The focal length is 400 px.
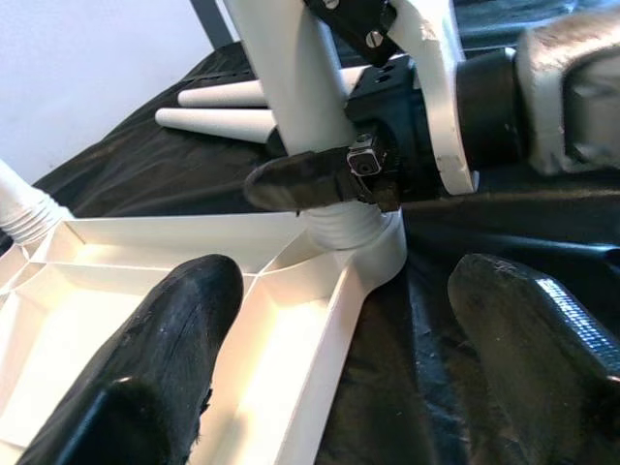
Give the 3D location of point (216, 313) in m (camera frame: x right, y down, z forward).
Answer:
(-0.021, 0.017, 0.084)

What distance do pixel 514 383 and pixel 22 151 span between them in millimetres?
694

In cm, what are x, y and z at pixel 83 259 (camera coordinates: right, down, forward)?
(-21.0, 2.3, 35.3)

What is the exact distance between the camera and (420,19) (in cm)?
12.7

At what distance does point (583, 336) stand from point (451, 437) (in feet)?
0.383

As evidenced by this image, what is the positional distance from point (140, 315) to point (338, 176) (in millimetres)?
113

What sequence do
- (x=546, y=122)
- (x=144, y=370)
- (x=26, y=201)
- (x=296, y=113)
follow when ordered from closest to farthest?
(x=144, y=370)
(x=546, y=122)
(x=296, y=113)
(x=26, y=201)

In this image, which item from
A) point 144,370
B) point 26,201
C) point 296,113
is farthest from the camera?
point 26,201

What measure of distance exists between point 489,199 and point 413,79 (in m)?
0.120

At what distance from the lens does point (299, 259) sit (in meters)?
0.230

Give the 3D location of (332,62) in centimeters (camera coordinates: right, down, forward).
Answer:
(0.8, -7.4, 16.8)

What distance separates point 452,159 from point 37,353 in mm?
296

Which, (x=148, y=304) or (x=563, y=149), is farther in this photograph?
(x=563, y=149)

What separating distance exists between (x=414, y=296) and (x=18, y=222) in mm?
345

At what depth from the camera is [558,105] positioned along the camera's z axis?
0.126 meters

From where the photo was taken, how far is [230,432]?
189mm

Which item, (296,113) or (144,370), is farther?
(296,113)

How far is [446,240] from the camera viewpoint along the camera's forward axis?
0.760 feet

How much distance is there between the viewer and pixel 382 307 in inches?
8.43

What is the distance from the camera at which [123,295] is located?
28.1 centimetres

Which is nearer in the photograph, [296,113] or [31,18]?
[296,113]

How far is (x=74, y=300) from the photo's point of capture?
0.962ft

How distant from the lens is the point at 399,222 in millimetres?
217
